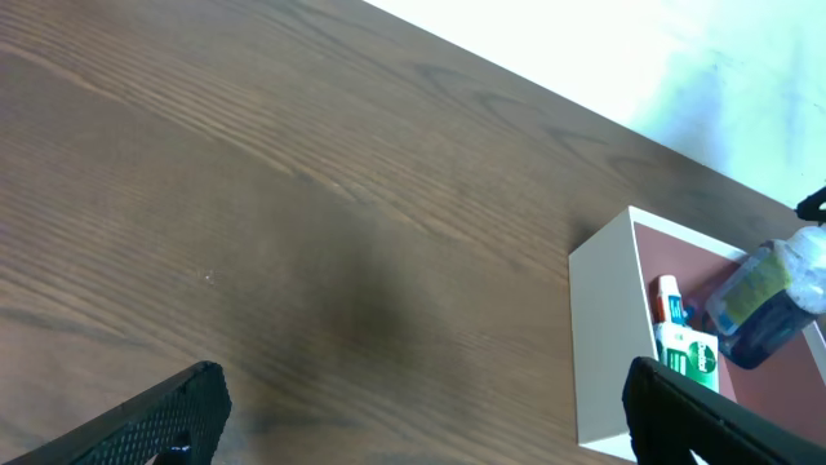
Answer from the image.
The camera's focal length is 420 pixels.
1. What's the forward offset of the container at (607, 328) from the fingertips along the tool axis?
Looks like 8.4 in.
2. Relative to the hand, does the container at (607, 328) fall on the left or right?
I'm going with right.
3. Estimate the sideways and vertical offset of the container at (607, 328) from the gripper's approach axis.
Move the gripper 6.4 in to the right and 6.2 in down.
